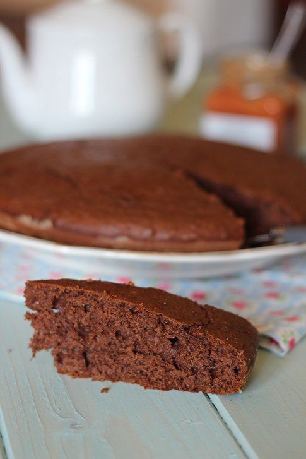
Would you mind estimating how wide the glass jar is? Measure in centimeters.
8.5 centimetres

